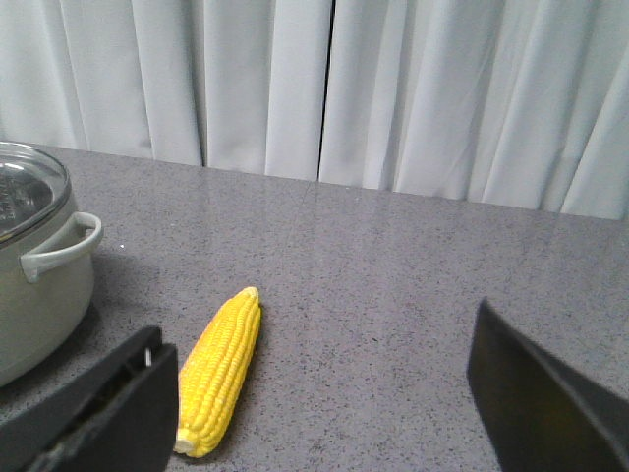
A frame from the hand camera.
How far is the corn at pixel (221, 370) from where the picture was taken (mm)?
376 millimetres
How far is the spot at pixel (558, 310) from where the picture was taken (mm)?
548 millimetres
How far is the spot at pixel (113, 51) from where the picture was taken (mm)?
748 millimetres
How far is the spot at pixel (451, 369) from where the picture was taken (mm)?
457 millimetres
How far is the spot at pixel (305, 70) from where the picture was taken (mm)?
710 millimetres
How far is the spot at pixel (317, 92) from where the picture was taken (mm)?
726 millimetres
